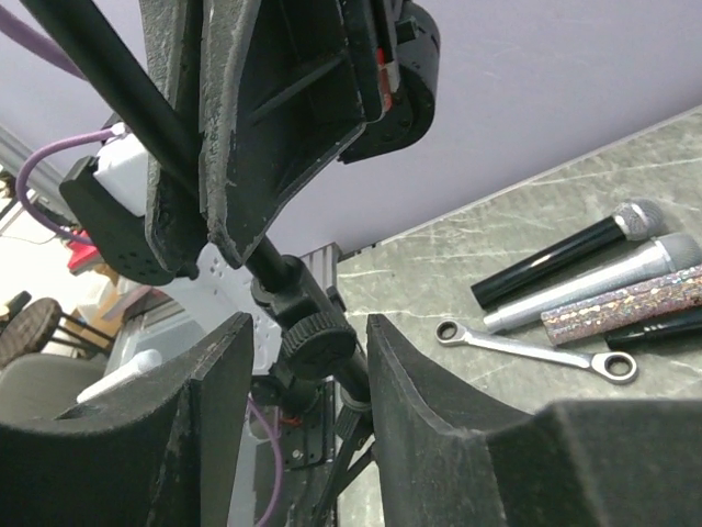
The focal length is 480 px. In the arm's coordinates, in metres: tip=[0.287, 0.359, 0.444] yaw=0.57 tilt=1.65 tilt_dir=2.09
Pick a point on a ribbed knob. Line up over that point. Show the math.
Ribbed knob: at (320, 343)
Where the gripper would land: (308, 321)
Error right in the picture ≈ 0.007 m
Error up in the picture ≈ -0.013 m
Picture right, in the arm's axes = (cos(yaw), sin(yaw)) = (cos(0.57), sin(0.57)) = (0.842, 0.540)
Picture up, in the arm's axes = (-sin(yaw), cos(yaw)) = (-0.540, 0.842)
Move = error right * picture right + error up * picture up = 0.007 * (0.842, 0.540) + (-0.013) * (-0.540, 0.842) = (0.013, -0.007) m
New position = tip + move = (0.287, 0.359) + (0.013, -0.007) = (0.300, 0.352) m
Distance to move = sqrt(0.013^2 + (-0.007)^2) = 0.015 m
Already lined up (within 0.02 m)? 0.015 < 0.02, so yes
